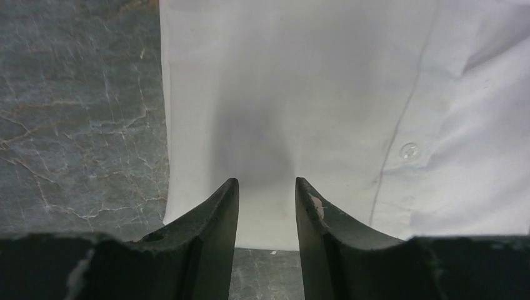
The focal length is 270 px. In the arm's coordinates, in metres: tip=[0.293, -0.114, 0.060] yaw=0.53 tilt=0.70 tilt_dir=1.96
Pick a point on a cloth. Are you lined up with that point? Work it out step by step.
Cloth: pixel (359, 95)
Spot straight below the gripper: (260, 168)
Error right in the picture ≈ 0.058 m
Error up in the picture ≈ 0.048 m
Picture right, in the arm's axes = (cos(yaw), sin(yaw)) = (cos(0.53), sin(0.53)) = (0.863, 0.506)
Picture up, in the arm's axes = (-sin(yaw), cos(yaw)) = (-0.506, 0.863)
Move = error right × picture right + error up × picture up = 0.058 × (0.863, 0.506) + 0.048 × (-0.506, 0.863) = (0.026, 0.071) m
New position = tip + move = (0.293, -0.114) + (0.026, 0.071) = (0.319, -0.043) m
Distance to move = √(0.026² + 0.071²) = 0.076 m
Lined up (within 0.02 m)? 0.076 ≥ 0.02, so no
